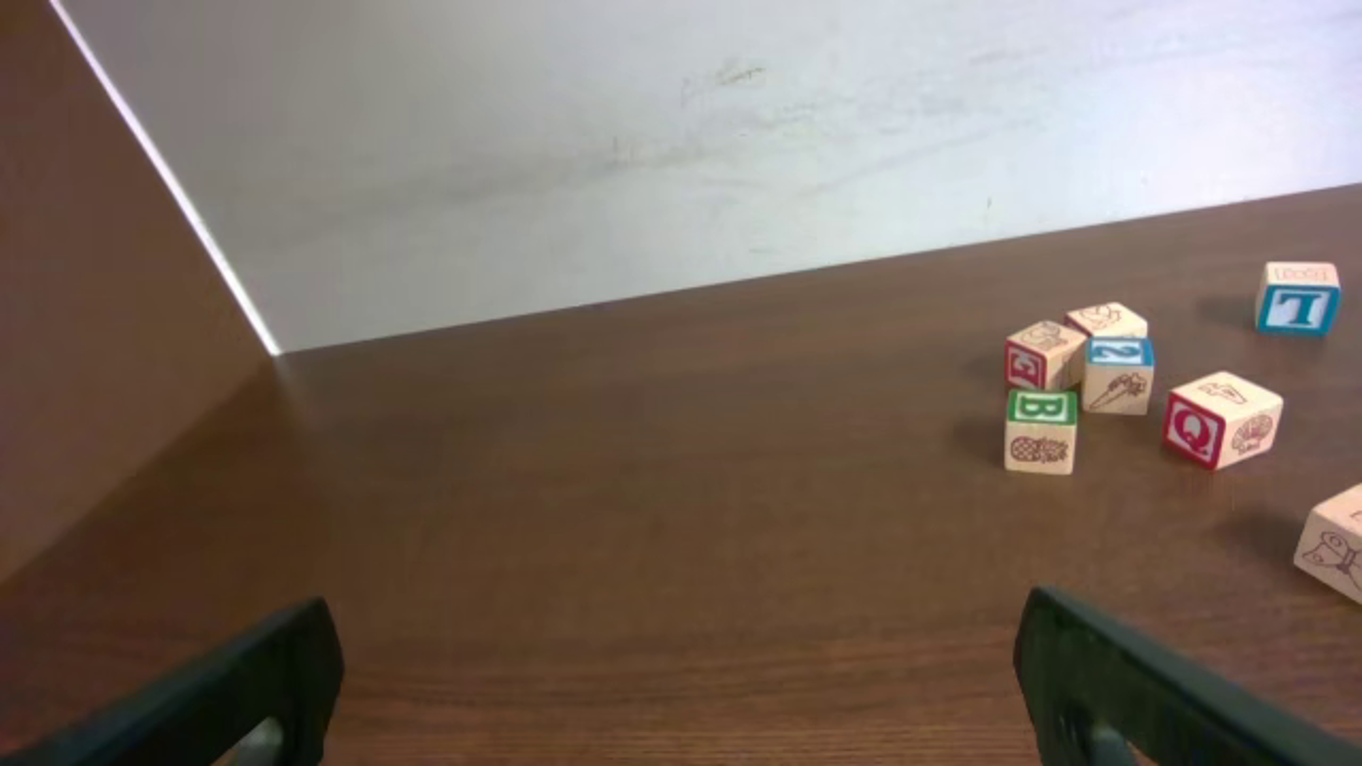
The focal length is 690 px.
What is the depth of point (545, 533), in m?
0.38
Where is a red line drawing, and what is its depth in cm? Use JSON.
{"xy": [1256, 428], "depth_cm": 31.0}
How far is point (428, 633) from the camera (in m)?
0.34
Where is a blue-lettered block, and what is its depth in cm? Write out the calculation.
Pixel: (1303, 288)
Edge pixels: (1299, 262), (1299, 332)
Apparent span = 332 − 262 = 70 px
Actual span ≈ 4.0 cm
Depth = focal length × actual span / apparent span = 690 × 4.0 / 70 = 39.4 cm
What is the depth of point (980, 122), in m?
0.53
